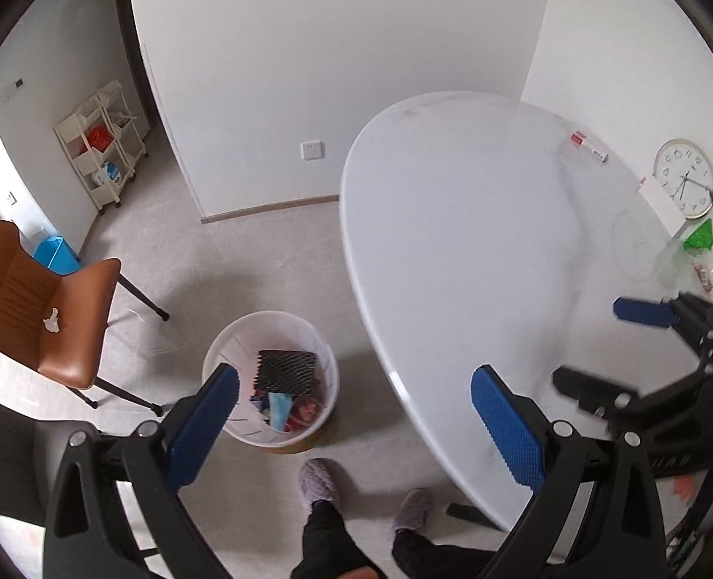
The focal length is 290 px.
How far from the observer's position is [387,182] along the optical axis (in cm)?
41.2

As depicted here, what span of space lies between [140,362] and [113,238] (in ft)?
3.23

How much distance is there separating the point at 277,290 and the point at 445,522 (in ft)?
3.70

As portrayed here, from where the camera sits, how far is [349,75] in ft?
2.96

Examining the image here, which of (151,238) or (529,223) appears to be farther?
(151,238)

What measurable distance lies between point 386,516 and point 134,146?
2965 millimetres

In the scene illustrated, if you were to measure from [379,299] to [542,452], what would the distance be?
0.25 meters

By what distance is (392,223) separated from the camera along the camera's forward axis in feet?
1.20

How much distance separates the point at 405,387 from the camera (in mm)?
255

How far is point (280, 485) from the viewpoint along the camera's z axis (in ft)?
2.57

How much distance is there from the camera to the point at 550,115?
2.325 feet

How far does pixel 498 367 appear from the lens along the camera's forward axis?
266 mm

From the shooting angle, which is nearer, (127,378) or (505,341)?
(505,341)

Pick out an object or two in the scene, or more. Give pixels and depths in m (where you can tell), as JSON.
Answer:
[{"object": "white trash basket", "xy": [229, 347], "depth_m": 0.533}, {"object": "red-and-white small box", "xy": [589, 147]}, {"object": "shelf cart", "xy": [105, 150]}, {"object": "blue bin", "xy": [56, 256]}, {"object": "crumpled white paper", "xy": [51, 320]}, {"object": "clock", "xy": [684, 178]}]

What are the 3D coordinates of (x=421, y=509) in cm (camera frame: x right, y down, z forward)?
(21.1, 71.3, 71.5)

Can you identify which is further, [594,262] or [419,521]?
[419,521]

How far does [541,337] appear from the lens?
0.931 ft

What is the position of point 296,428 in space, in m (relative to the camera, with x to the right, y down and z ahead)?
(-0.139, 0.324, 0.608)
